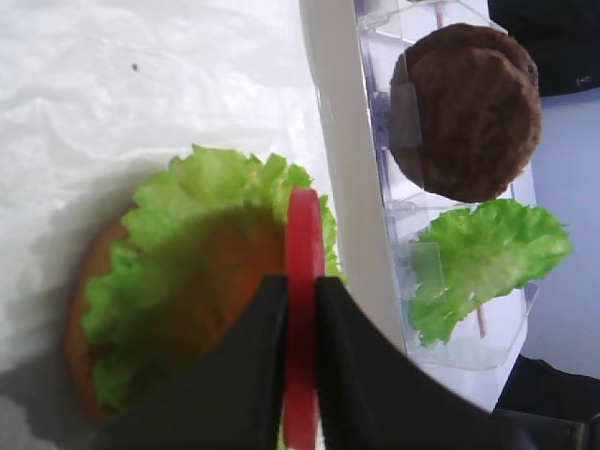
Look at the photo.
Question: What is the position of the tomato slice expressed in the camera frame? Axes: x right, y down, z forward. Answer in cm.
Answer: (0.1, 1.2, 11.4)

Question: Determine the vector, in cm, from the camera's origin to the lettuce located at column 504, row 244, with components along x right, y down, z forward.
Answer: (13.1, 2.6, 29.7)

